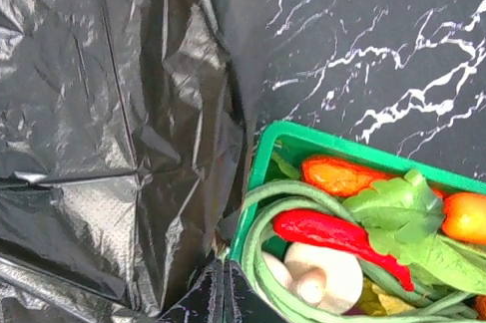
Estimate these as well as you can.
Compute the lateral displacement of the orange vegetable at column 477, row 218 from the center of the fingertips.
A: left: 9.0 in B: right: 9.0 in
B
how far forward must the claw go to be level with the red pepper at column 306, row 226
A: 5.4 in B: 3.8 in
A
Where does the red pepper sit, left or right, with respect to the gripper?
A: left B: right
B
